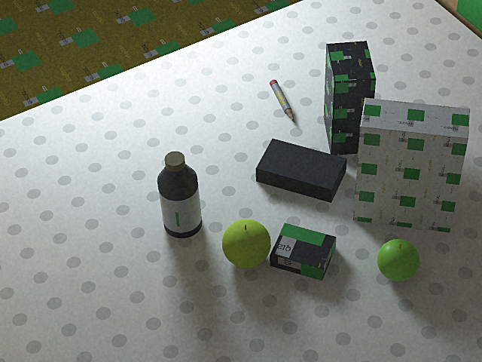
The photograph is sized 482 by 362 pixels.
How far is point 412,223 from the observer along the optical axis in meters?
1.495

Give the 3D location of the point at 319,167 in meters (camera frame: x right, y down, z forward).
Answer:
(0.129, -0.022, 1.554)

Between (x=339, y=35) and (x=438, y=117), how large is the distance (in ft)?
1.650

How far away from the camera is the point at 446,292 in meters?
1.420

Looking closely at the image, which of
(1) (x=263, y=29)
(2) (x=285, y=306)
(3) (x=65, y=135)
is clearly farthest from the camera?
(1) (x=263, y=29)

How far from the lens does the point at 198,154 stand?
163.0 centimetres

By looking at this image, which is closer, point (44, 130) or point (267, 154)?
point (267, 154)

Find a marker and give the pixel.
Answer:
(282, 99)

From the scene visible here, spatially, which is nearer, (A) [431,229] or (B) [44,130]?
(A) [431,229]

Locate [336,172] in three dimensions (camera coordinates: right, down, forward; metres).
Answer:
(0.155, -0.014, 1.546)

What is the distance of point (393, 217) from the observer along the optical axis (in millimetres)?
1493

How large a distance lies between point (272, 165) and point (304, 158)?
55 millimetres

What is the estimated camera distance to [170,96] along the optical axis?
1.730m

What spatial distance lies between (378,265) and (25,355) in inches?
21.07

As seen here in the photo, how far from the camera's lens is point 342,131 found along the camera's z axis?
1573mm

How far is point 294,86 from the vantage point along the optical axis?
1734 millimetres

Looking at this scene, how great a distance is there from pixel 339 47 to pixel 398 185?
0.259 metres

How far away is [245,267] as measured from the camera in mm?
1441
